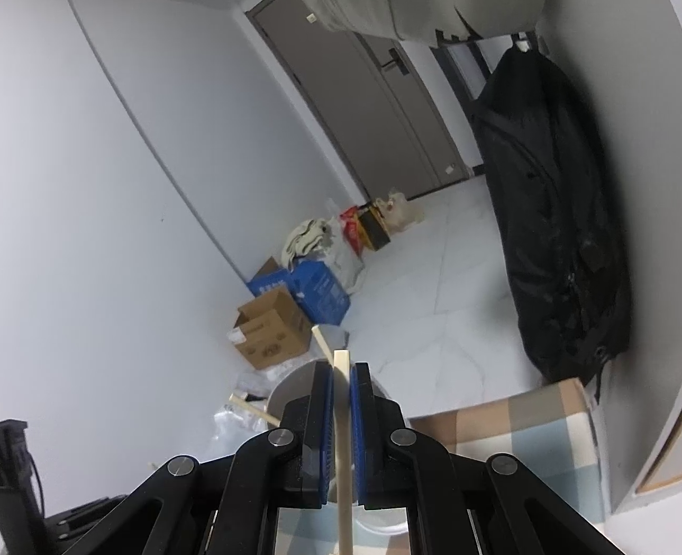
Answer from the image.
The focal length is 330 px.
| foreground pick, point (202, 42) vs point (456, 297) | point (456, 297) |
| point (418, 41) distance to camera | 0.25 m |
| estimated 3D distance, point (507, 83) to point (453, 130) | 2.06 m |
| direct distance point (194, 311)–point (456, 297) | 1.03 m |
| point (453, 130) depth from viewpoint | 2.06 m |
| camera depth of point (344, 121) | 2.28 m |
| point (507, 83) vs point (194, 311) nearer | point (507, 83) |
